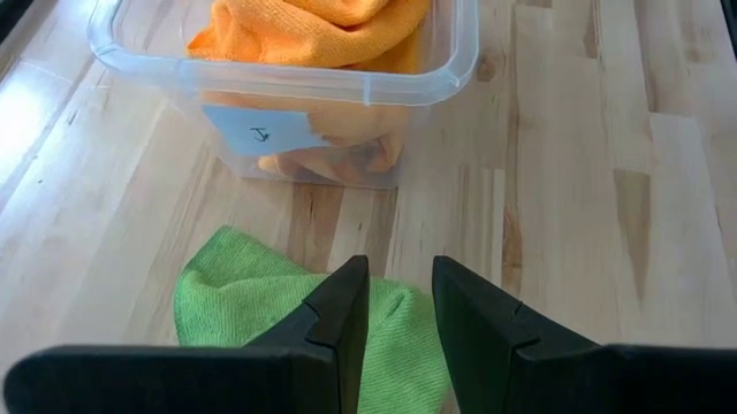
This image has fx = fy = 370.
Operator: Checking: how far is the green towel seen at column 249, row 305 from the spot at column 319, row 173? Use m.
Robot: 0.113 m.
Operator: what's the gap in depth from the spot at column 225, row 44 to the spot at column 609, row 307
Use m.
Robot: 0.054 m.
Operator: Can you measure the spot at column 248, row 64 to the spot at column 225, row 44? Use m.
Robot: 0.070 m.
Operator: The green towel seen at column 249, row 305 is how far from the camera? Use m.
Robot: 0.237 m.
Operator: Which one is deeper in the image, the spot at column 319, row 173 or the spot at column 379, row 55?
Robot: The spot at column 319, row 173.
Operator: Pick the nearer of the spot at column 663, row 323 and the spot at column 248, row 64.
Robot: The spot at column 248, row 64.
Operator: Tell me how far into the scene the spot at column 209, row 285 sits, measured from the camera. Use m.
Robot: 0.245 m.
